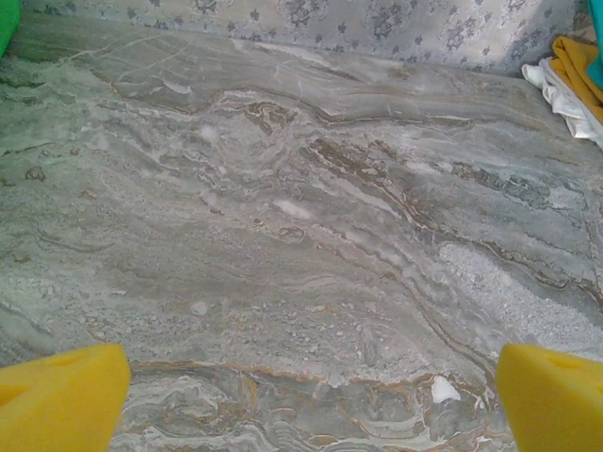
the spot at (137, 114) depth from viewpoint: 0.337m.
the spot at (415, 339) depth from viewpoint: 0.274m.
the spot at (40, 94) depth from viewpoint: 0.324m.
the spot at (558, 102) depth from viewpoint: 0.507m.
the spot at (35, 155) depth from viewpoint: 0.288m.
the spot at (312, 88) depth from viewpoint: 0.421m.
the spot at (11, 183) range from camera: 0.270m.
